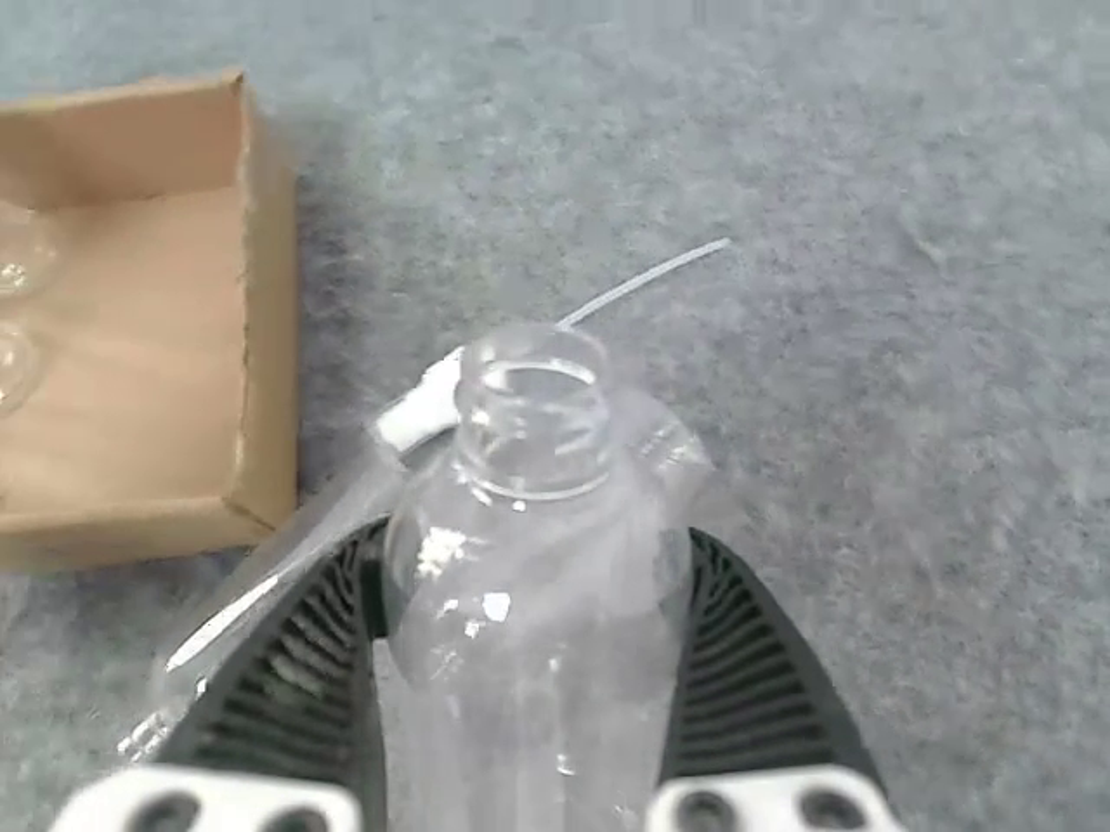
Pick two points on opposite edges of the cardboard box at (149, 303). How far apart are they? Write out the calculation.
Real size ~ 15.9 cm
Edges: (149, 82), (149, 557)
Size in pixels = 557 - 82 = 475 px
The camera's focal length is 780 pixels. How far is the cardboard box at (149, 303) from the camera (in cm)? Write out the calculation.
Depth = focal length * real size / size in pixels = 780 * 15.9 / 475 = 26.1 cm
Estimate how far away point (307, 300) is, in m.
0.290
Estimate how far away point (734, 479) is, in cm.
25.5
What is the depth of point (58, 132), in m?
0.277
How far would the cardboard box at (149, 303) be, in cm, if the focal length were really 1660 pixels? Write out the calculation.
Depth = focal length * real size / size in pixels = 1660 * 15.9 / 475 = 55.6 cm
